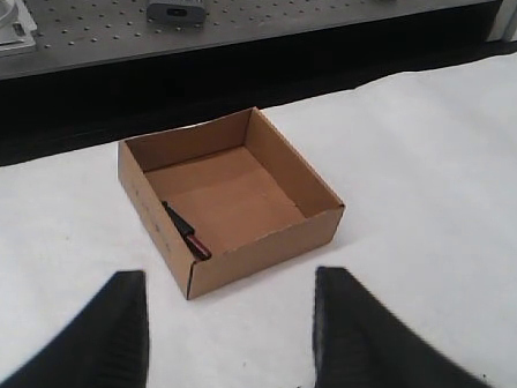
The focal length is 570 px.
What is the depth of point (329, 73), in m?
0.752
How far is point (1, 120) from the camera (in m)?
0.567
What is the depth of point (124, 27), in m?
0.632
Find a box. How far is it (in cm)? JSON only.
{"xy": [156, 201], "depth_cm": 45.7}
